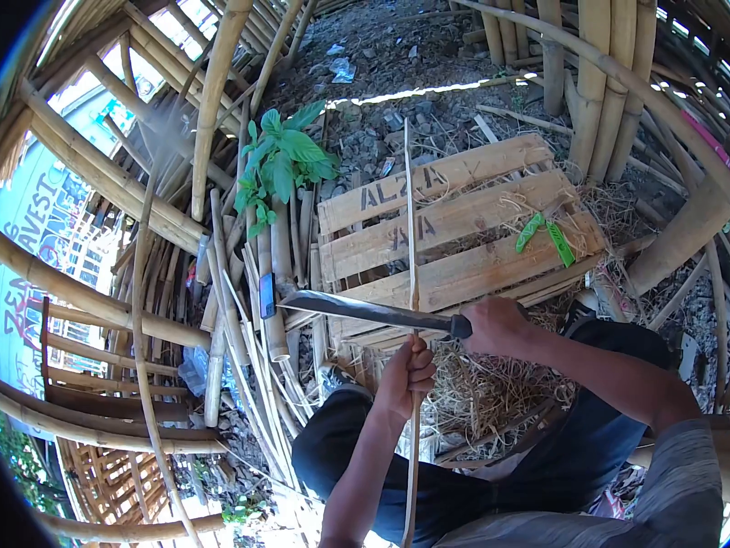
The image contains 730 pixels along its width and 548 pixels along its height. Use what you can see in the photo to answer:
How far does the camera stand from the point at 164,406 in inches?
49.51

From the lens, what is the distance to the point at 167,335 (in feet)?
3.25

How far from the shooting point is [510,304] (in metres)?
0.38

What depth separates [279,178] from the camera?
1.08 metres

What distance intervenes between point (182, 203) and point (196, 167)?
63.4 cm

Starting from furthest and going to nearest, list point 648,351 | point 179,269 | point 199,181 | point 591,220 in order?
point 179,269, point 199,181, point 591,220, point 648,351

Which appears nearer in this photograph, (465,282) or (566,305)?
(465,282)

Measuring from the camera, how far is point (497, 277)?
0.48 meters

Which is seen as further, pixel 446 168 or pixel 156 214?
pixel 156 214

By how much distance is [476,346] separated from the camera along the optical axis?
0.38 m

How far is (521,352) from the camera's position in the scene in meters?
0.33

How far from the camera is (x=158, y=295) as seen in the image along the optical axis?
1314 mm

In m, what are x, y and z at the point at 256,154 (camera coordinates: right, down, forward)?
(-0.515, -0.546, 1.149)

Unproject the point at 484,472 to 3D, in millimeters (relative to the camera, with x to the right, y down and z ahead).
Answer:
(262, 462, 480)

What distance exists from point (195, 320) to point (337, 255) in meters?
1.22

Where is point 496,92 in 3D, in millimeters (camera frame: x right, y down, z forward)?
(658, -947, 1114)

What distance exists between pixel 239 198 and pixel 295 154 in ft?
1.25

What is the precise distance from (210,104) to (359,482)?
3.139 feet

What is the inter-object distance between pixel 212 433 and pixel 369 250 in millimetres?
1187

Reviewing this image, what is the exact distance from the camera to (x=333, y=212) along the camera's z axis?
666 millimetres

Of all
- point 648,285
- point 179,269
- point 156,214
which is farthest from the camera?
point 179,269

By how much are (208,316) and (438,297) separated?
1038 millimetres
